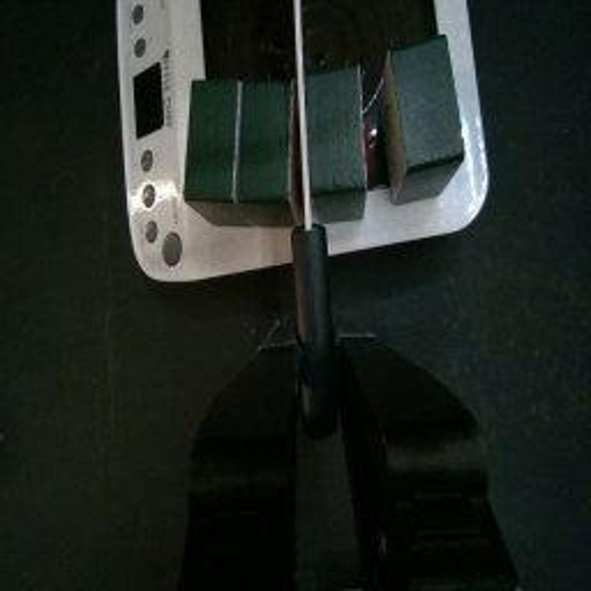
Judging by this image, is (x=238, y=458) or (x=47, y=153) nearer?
(x=238, y=458)

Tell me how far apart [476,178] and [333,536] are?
0.505 ft

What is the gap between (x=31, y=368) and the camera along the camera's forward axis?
228 millimetres

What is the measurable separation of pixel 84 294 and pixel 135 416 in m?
0.067

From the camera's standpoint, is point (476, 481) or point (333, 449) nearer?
point (476, 481)

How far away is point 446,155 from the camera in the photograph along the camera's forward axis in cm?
13.9

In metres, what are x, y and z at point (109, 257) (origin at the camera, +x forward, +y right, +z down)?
(0.226, -0.116, -0.018)

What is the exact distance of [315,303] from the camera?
0.117 metres

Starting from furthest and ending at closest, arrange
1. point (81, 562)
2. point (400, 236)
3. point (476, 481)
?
point (81, 562) > point (400, 236) > point (476, 481)

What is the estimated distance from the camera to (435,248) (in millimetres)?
196

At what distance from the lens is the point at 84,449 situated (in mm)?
218

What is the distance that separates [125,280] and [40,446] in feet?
0.310

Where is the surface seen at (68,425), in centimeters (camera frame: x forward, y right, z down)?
(22.1, -14.0, 6.0)

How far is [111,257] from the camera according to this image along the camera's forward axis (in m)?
0.226

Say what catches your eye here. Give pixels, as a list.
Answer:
- sushi roll [331,146]
- knife [308,296]

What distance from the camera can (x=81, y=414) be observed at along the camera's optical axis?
220 millimetres

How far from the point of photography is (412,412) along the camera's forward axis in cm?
7.9

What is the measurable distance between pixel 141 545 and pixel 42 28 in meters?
0.264
